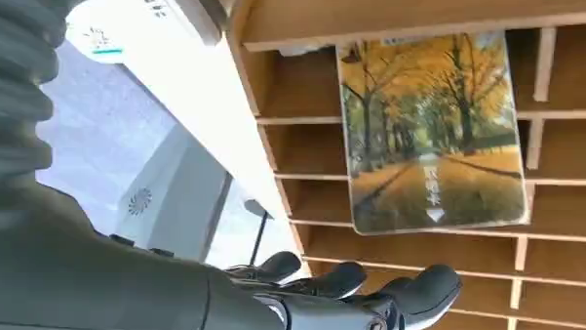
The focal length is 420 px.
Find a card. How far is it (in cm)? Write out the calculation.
Location: (430, 131)
Edges: (346, 140), (517, 126)
Apparent size = sqrt((517 - 346)^2 + (140 - 126)^2) = 172 px
Actual size ≈ 5.4 cm
Depth = focal length * actual size / apparent size = 420 * 5.4 / 172 = 13.2 cm
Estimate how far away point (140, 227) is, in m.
1.26
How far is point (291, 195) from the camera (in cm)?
19.0
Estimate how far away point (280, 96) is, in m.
0.16
